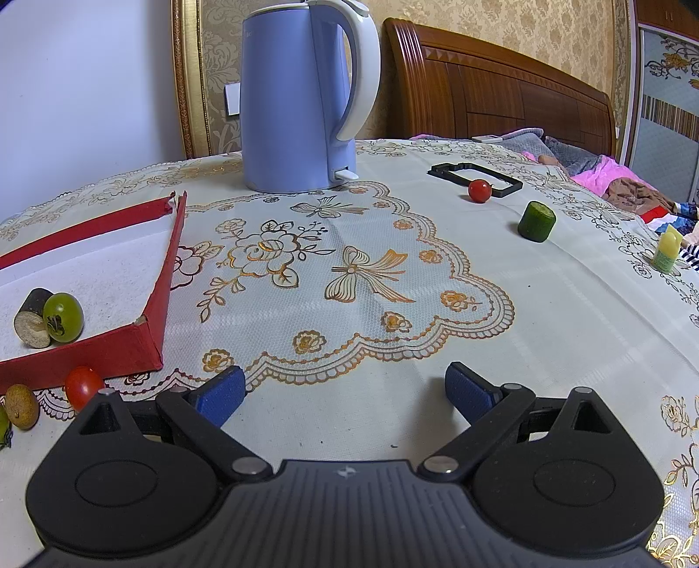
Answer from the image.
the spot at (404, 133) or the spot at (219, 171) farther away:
spot at (404, 133)
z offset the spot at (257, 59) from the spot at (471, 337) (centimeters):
10
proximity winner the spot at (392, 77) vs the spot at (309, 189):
spot at (309, 189)
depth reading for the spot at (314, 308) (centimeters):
20
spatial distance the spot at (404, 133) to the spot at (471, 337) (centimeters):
89
